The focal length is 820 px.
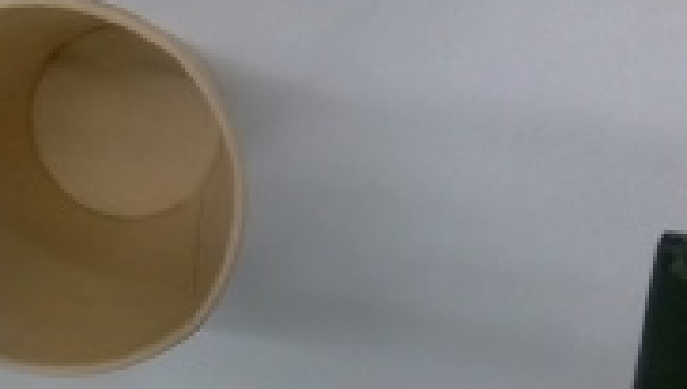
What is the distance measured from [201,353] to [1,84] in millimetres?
97

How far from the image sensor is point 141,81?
0.706ft

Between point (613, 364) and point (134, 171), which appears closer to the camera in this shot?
point (134, 171)

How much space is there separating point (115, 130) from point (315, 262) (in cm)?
6.7

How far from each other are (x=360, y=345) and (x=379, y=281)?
0.020 m

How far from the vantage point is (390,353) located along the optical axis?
0.242 metres

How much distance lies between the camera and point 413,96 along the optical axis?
0.225 m

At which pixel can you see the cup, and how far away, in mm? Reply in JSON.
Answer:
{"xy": [58, 179], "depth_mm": 219}

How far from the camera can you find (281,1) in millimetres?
217

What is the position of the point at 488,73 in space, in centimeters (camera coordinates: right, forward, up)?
(3.7, 22.5, 3.2)

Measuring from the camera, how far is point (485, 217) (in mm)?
234

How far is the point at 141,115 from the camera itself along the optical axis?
21.7cm

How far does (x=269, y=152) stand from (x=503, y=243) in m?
0.070

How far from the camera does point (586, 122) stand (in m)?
0.229

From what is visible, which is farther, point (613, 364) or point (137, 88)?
point (613, 364)

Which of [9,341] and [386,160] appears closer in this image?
[9,341]

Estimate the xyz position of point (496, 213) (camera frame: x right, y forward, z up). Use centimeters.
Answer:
(4.1, 23.4, -0.5)

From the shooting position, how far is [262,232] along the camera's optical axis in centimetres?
23.1
